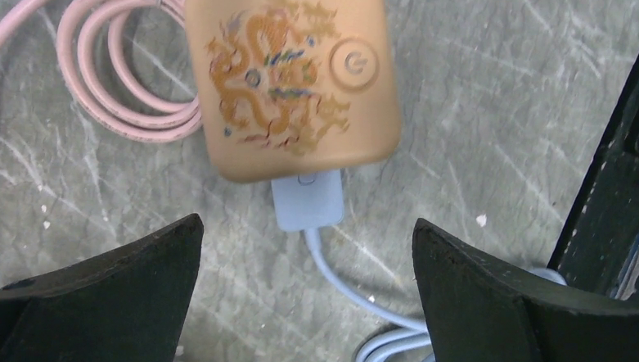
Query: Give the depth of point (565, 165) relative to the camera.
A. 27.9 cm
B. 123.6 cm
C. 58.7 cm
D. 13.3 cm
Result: A
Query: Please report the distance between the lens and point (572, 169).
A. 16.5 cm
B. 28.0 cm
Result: B
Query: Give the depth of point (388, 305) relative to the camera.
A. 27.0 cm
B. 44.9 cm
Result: A
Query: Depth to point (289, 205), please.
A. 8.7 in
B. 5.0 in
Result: A
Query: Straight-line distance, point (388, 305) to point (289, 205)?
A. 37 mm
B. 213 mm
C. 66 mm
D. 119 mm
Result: D
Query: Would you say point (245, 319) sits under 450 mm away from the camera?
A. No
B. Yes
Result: B
